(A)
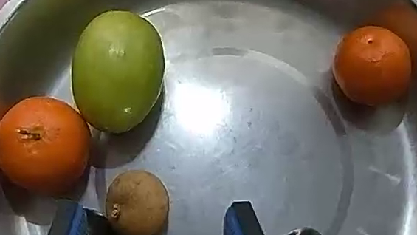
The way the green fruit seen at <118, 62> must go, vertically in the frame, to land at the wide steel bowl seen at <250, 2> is up.
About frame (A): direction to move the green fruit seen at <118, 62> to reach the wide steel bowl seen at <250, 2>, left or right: right
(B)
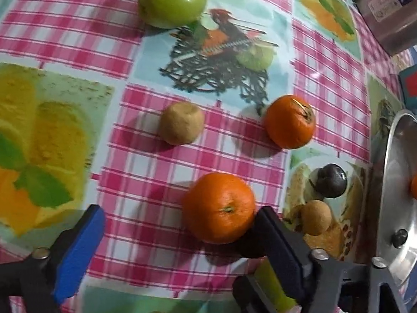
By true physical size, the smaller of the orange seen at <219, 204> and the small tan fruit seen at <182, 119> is the small tan fruit.
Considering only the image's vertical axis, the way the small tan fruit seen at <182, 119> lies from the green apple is down.
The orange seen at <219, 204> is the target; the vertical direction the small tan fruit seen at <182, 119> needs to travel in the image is down.
